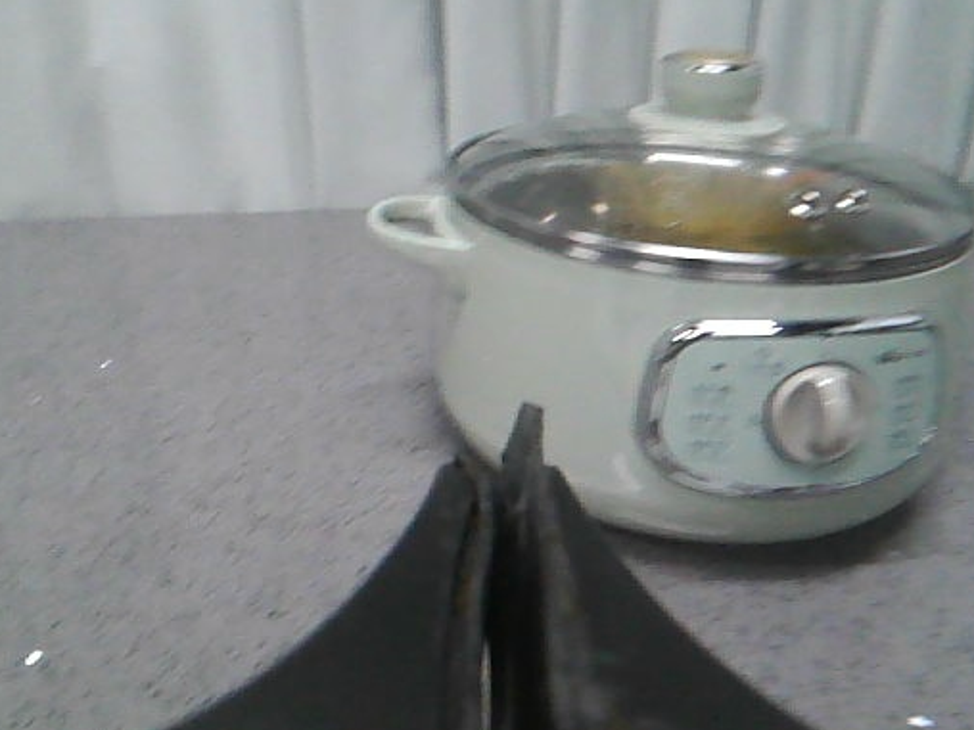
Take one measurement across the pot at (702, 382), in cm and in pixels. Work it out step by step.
Physical size ≈ 24.2 cm
Edge pixels: (445, 165), (940, 430)
Apparent size = sqrt((940 - 445)^2 + (430 - 165)^2) = 561 px
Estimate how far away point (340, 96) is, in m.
0.785
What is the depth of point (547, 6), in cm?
80.2
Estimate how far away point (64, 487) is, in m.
0.433
